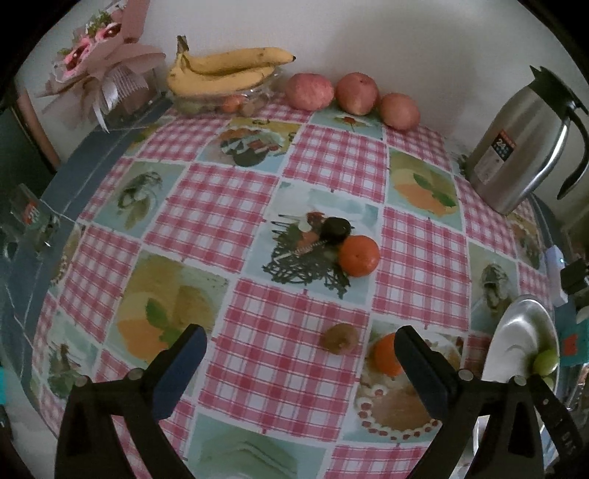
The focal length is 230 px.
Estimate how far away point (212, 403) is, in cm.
15.2
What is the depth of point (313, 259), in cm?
21.2
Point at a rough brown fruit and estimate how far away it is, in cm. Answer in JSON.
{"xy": [341, 338], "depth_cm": 16.2}
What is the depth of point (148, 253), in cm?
20.4
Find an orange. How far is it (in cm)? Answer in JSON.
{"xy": [359, 256], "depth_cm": 18.4}
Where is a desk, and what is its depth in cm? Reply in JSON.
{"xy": [250, 206], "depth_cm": 23.2}
